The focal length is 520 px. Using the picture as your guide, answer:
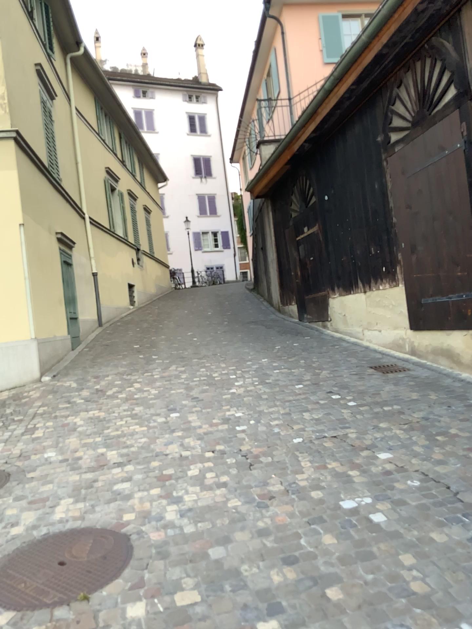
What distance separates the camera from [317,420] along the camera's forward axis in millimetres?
4777

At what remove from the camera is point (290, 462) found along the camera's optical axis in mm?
3838

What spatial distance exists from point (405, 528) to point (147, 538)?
1.42 m

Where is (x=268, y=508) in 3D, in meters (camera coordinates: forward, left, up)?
(3.15, -0.19, -1.18)

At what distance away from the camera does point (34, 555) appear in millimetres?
2842

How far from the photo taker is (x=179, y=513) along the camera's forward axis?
3.18m

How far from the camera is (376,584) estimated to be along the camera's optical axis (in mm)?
2361

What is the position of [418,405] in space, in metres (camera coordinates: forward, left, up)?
(4.92, -1.70, -0.87)

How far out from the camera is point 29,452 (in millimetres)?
4621

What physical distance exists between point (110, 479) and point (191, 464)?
0.60 m

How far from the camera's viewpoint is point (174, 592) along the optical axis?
2414 millimetres

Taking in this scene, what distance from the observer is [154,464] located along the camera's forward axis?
159 inches

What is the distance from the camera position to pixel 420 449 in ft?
12.6

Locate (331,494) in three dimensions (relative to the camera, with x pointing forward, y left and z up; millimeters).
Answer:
(3266, -594, -1134)

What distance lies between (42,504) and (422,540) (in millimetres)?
2407
